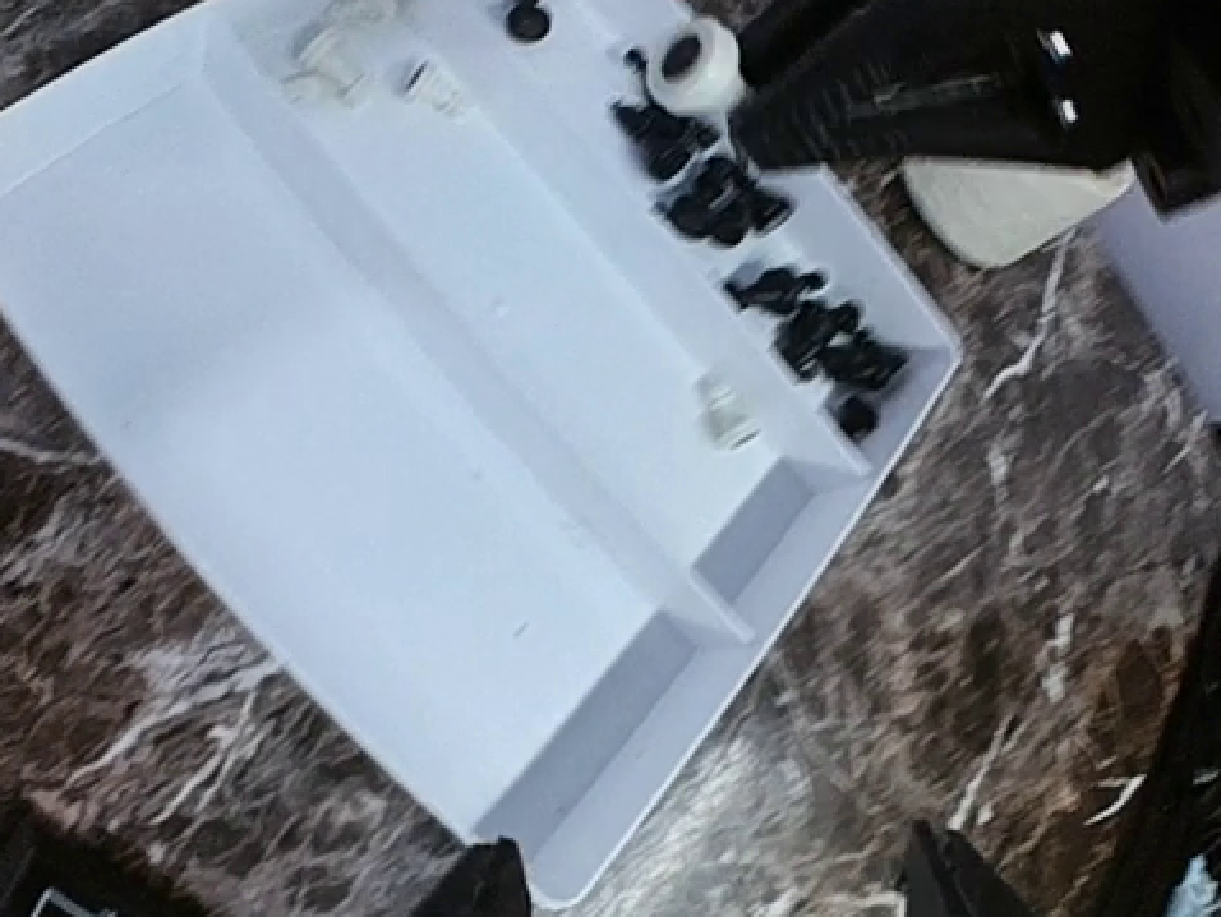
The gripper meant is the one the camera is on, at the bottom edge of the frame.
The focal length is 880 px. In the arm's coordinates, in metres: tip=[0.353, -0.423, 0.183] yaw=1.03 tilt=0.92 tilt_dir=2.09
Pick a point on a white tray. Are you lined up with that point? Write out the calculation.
White tray: at (392, 346)
Spot straight below the gripper: (405, 781)
Offset right in the image ≈ -0.012 m
Offset up in the image ≈ 0.129 m
Image right, in the arm's axes = (cos(yaw), sin(yaw)) = (cos(1.03), sin(1.03)) = (0.515, 0.857)
Image up, in the arm's axes = (-sin(yaw), cos(yaw)) = (-0.857, 0.515)
Move = offset right · image right + offset up · image up = -0.012 · (0.515, 0.857) + 0.129 · (-0.857, 0.515) = (-0.117, 0.056) m
Target = tip + move = (0.353, -0.423) + (-0.117, 0.056) = (0.236, -0.367) m
Length of the move = √((-0.117)² + 0.056²) = 0.130 m
Lined up (within 0.02 m)? 0.130 ≥ 0.02, so no
